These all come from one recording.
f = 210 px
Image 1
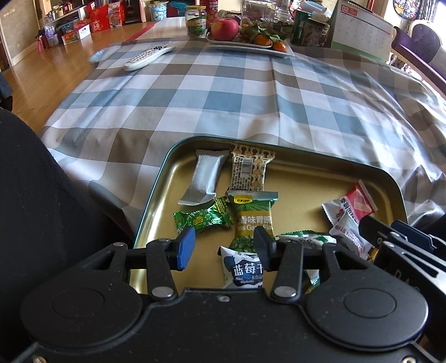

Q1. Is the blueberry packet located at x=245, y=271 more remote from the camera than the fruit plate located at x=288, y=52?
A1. no

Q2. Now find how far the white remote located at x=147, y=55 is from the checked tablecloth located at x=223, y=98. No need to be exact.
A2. 26 centimetres

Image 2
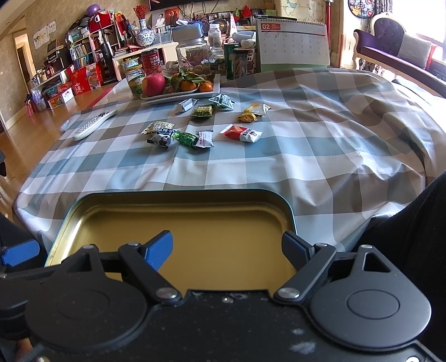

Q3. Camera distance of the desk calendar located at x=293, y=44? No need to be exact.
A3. 54 centimetres

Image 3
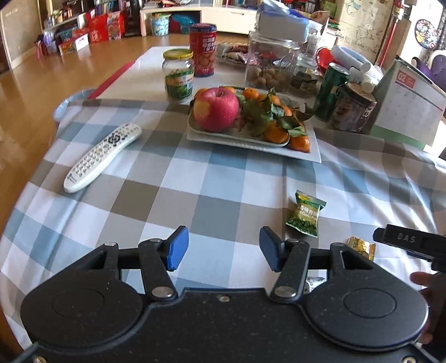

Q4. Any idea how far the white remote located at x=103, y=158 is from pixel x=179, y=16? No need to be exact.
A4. 223 centimetres

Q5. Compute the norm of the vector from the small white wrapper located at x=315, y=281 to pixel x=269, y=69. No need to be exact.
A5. 48 centimetres

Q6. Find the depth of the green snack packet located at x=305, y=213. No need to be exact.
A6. 28 centimetres

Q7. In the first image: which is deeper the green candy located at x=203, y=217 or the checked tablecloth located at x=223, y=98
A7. the checked tablecloth

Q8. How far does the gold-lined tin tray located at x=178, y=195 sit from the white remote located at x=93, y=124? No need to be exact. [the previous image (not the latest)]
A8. 45 centimetres

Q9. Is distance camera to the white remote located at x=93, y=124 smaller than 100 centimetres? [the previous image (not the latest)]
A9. yes

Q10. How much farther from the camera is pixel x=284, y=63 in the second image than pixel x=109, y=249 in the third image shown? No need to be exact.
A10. 49 centimetres

